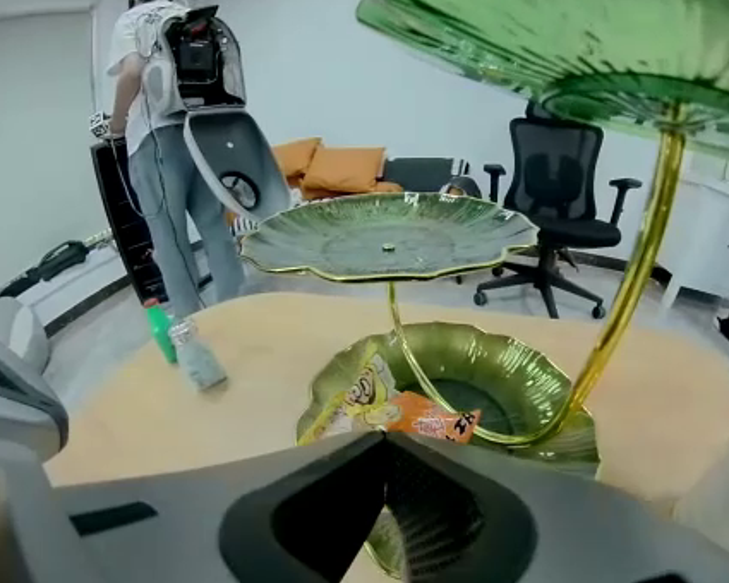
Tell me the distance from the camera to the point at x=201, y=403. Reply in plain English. Its depth is about 265 mm.
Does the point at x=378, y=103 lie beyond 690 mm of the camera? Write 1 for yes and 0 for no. 1
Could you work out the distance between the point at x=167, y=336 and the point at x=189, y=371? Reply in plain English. That's roughly 89 mm.
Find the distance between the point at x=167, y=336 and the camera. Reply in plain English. Depth: 315 mm.
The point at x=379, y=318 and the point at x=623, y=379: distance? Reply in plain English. About 348 mm.
